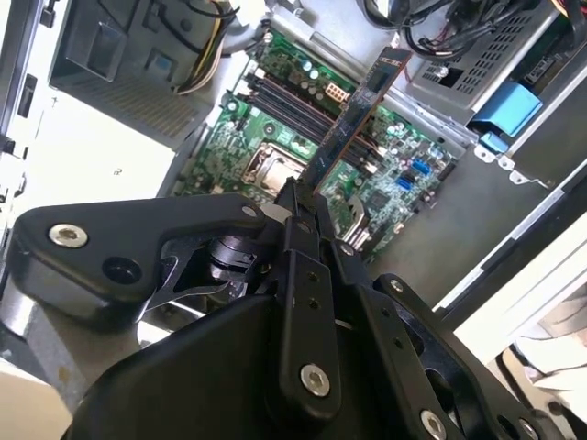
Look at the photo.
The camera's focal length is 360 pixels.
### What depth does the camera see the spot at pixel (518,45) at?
Depth: 0.227 m.

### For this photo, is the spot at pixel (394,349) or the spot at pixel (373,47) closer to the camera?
The spot at pixel (394,349).

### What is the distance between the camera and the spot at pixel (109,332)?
0.066 m from the camera.

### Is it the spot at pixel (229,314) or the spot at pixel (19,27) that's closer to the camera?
Pretty sure it's the spot at pixel (229,314).

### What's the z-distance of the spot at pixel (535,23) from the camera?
Approximately 0.223 m.

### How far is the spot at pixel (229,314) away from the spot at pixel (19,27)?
It's about 0.211 m.

